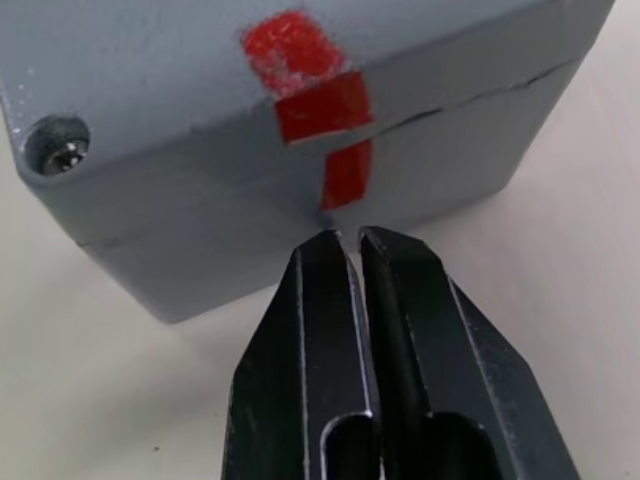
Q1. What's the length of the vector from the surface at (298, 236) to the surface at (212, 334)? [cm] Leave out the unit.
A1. 2.6

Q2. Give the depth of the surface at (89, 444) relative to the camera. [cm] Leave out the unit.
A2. 10.0

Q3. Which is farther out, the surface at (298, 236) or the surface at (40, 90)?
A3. surface at (298, 236)

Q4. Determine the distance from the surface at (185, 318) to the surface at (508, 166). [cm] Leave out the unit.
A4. 6.2

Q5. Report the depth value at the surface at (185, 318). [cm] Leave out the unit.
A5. 10.9

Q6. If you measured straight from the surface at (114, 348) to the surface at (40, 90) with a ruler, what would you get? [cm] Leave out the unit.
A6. 5.6

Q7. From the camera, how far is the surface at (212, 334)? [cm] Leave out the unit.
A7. 10.9

